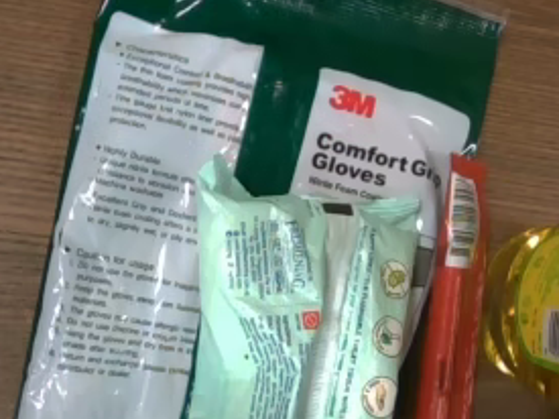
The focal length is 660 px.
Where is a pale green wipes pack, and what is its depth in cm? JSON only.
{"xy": [307, 259], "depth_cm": 19.4}
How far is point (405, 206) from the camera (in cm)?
22.6
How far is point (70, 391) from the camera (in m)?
0.20
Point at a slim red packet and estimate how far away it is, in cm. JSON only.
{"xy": [444, 409], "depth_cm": 23.2}
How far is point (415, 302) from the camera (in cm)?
22.7
